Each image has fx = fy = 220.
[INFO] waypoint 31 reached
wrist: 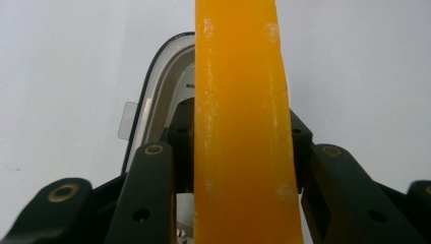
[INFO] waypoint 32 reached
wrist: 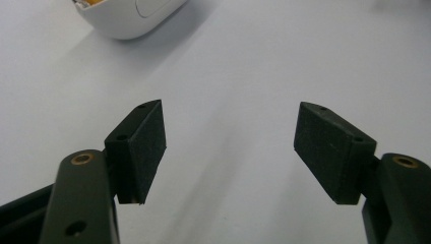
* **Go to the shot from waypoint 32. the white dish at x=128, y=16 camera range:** 182 millimeters
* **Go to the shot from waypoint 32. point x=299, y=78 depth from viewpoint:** 208 millimeters
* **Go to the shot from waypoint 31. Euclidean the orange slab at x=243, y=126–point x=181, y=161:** 28 millimeters
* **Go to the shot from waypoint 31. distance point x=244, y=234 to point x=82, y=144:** 162 millimeters
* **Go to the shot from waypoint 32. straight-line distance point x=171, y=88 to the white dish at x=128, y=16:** 68 millimeters
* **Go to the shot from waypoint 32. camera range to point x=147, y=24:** 201 millimeters
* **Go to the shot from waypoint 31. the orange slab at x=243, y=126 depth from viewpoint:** 74 millimeters
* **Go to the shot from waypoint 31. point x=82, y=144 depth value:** 179 millimeters
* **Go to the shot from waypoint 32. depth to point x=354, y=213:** 157 millimeters
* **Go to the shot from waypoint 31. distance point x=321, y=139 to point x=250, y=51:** 129 millimeters
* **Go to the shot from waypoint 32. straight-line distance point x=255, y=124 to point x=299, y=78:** 66 millimeters
